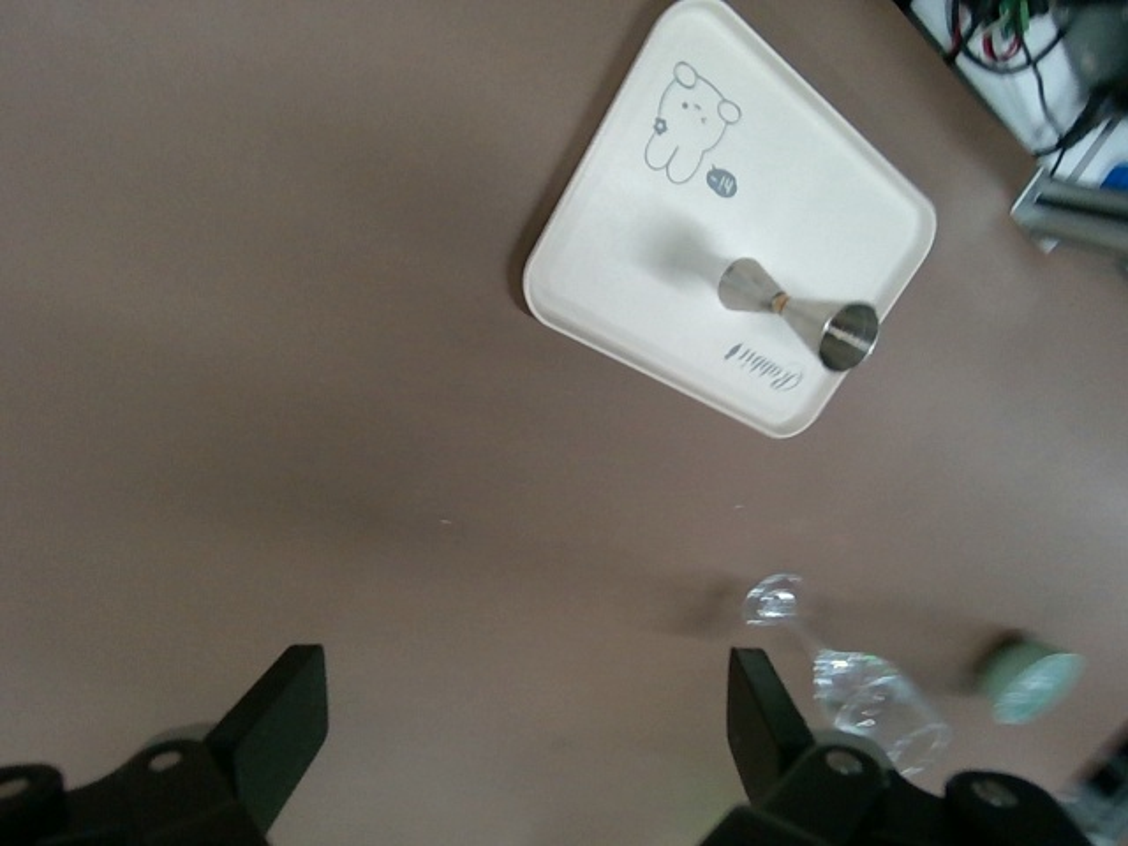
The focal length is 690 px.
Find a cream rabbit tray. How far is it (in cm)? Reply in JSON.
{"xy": [776, 194], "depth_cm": 49.0}
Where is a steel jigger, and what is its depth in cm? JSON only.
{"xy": [795, 316], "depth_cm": 44.9}
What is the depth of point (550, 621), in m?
0.61
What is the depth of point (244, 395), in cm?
41.7
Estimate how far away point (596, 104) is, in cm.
41.5
